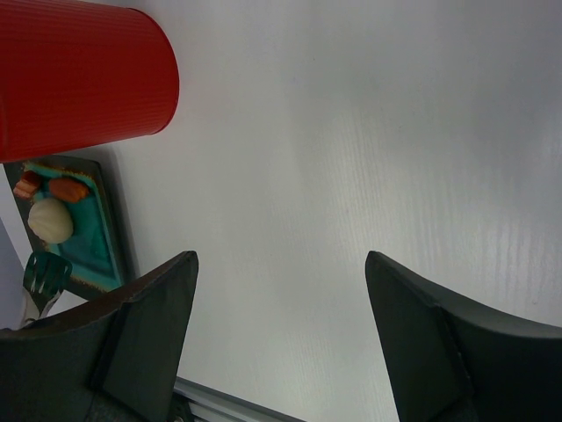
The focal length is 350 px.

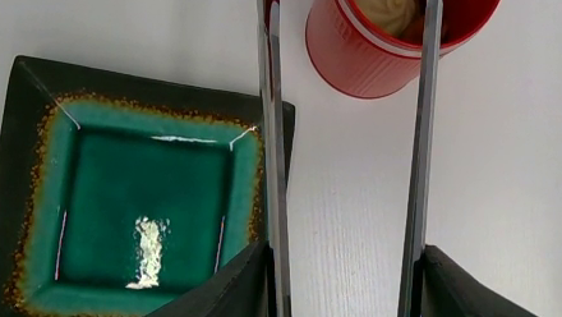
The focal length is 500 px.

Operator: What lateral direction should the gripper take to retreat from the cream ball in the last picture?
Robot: left
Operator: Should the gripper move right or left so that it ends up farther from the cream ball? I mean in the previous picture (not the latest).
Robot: right
